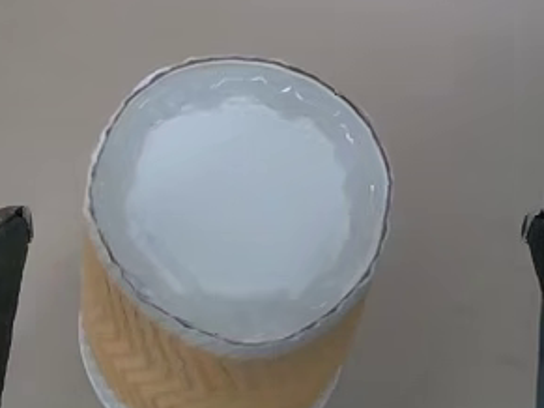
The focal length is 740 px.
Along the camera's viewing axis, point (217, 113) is 12.8 centimeters out.
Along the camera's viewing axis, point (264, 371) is 12.5 centimeters out.
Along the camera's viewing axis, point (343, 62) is 24.0 centimeters out.
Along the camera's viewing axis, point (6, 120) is 21.6 centimeters out.
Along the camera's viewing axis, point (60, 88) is 22.3 centimeters out.
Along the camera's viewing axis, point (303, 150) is 12.7 centimeters out.
